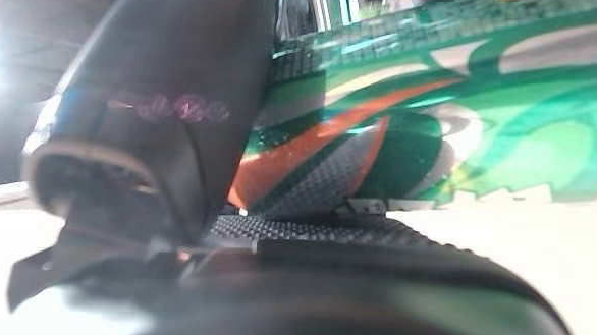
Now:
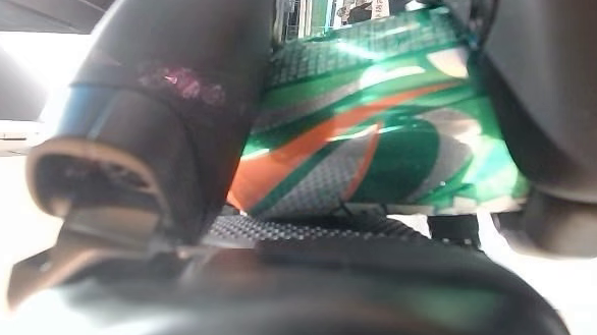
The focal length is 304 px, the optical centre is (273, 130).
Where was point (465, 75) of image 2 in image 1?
moved
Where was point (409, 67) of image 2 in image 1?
moved
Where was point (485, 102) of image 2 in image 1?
moved
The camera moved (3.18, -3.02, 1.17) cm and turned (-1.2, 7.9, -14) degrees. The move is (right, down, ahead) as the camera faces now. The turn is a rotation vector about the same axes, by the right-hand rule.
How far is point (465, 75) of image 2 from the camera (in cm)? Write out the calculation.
Same point in image 1: it moved, so can't triangulate
Estimated depth ≈ 6.9 cm
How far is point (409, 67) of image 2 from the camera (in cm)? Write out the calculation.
Same point in image 1: it moved, so can't triangulate
Estimated depth ≈ 7.2 cm
